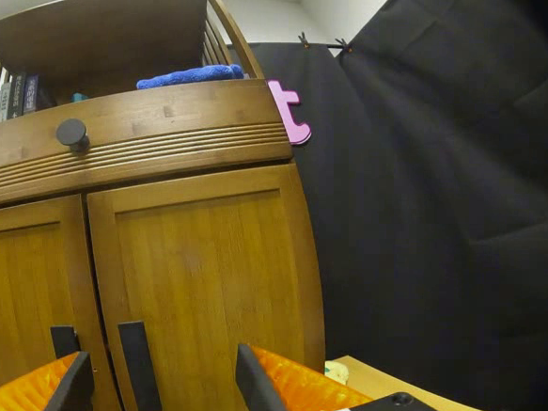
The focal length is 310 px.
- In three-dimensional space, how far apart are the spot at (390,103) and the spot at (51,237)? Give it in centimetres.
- Around 122.7 cm.
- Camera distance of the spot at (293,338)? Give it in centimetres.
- Close to 34.6 cm.
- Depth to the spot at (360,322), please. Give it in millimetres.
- Around 963 mm.
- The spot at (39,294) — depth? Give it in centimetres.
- Depth: 26.8 cm.
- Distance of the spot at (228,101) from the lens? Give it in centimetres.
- Roughly 40.5 cm.
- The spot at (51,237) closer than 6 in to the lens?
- No
